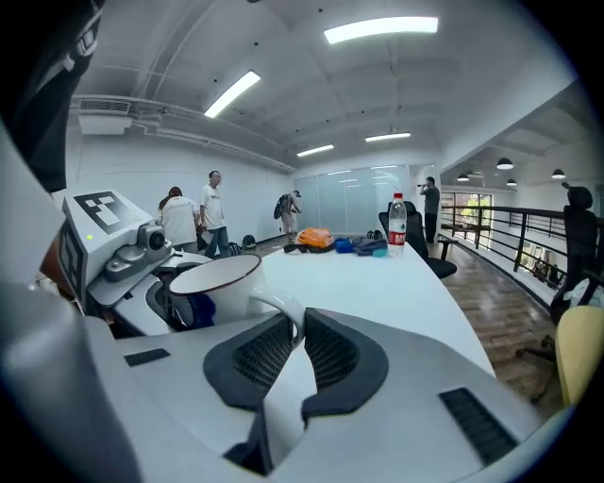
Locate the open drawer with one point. This photo doesn't show any open drawer.
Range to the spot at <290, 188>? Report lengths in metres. approx. 5.8 m
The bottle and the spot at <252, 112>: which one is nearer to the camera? the bottle
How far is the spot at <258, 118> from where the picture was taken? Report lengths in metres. approx. 3.2 m
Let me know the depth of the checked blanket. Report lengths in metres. I can't see the checked blanket here.
